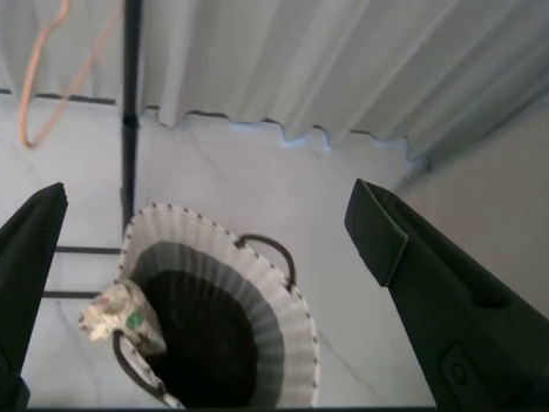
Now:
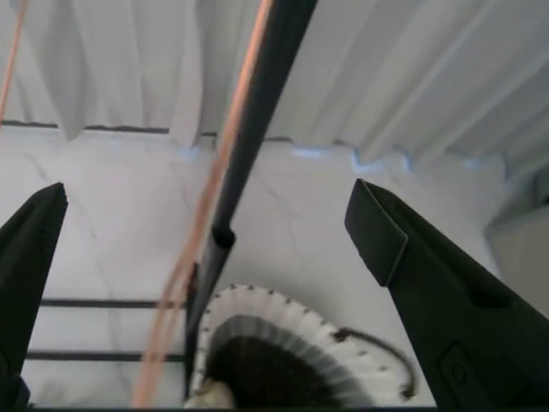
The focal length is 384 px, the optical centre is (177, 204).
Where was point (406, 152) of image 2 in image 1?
[325, 132]
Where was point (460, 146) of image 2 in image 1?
[369, 128]
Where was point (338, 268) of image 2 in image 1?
[262, 225]
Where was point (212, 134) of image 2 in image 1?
[155, 107]
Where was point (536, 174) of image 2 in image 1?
[430, 154]
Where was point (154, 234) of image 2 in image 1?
[98, 191]
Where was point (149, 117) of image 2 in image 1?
[98, 89]
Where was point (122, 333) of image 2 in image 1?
[64, 277]
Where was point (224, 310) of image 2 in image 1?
[146, 232]
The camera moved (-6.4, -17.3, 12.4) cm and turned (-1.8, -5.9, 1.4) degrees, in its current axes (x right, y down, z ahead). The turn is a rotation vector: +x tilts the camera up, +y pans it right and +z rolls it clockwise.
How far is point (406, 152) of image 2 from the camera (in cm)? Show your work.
Match in image 1: (325, 132)
Lens distortion: small
Corrected for the turn = (325, 132) rotated by (1.8, 5.9, -1.4) degrees = (372, 111)
Parallax in y = 111 - 152 = -41 px
Pixels from centre = 111 - 204 = -93 px
Depth = (focal length × move down - pixels from centre × move ahead) / parallax = (384 × (-17.3) - (-93) × 12.4) / (-41) = (-6643.2 - (-1153.2)) / (-41) = -5490 / (-41) = 133.9 cm
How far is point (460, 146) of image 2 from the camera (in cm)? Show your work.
Match in image 1: (369, 128)
Lens distortion: small
Corrected for the turn = (369, 128) rotated by (1.8, 5.9, -1.4) degrees = (421, 105)
Parallax in y = 105 - 146 = -41 px
Pixels from centre = 105 - 204 = -99 px
Depth = (focal length × move down - pixels from centre × move ahead) / parallax = (384 × (-17.3) - (-99) × 12.4) / (-41) = (-6643.2 - (-1227.6)) / (-41) = -5415.6 / (-41) = 132.1 cm
